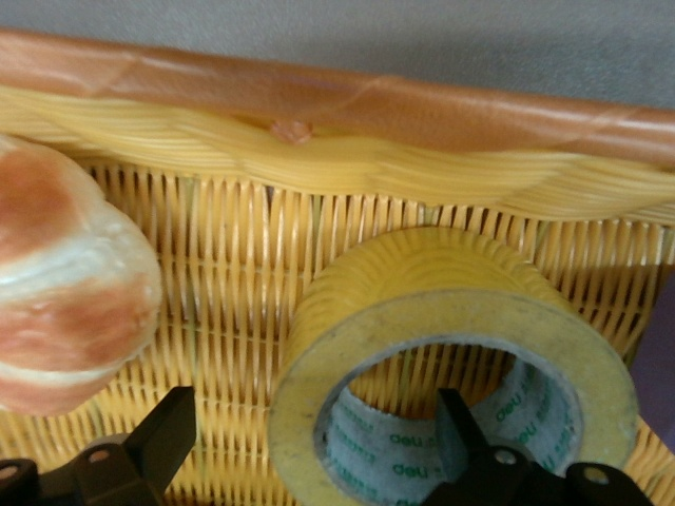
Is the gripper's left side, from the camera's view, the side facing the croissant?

Yes.

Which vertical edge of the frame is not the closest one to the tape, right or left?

Left.

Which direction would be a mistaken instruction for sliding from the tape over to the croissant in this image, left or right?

Right.

